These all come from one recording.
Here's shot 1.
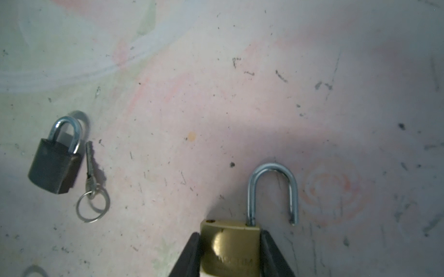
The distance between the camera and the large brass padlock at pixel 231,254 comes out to 8.4 centimetres.
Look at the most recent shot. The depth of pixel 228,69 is 11.1 centimetres.
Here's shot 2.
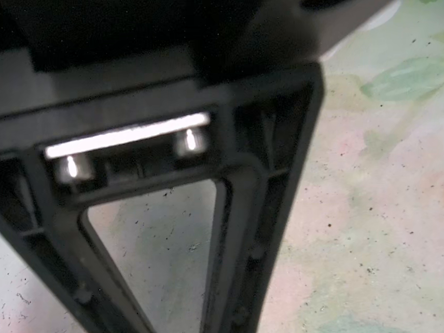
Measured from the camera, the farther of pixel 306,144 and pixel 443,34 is pixel 443,34.
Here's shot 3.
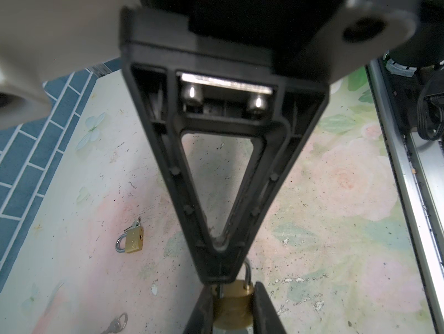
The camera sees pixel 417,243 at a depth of 17.2 centimetres.
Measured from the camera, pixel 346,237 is 19.4 centimetres away.
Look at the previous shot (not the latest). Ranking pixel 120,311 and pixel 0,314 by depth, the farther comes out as pixel 0,314.
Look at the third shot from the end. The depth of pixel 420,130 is 8.3 centimetres.
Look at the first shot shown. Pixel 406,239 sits 7.8 centimetres from the camera.
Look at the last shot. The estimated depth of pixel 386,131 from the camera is 22.8 centimetres.
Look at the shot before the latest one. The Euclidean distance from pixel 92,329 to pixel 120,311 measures 0.7 centimetres.
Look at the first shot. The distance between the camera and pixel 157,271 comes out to 10.6 centimetres.
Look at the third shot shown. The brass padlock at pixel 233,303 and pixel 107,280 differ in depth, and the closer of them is the brass padlock at pixel 233,303.
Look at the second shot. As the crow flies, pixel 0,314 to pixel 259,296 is 36.5 centimetres.
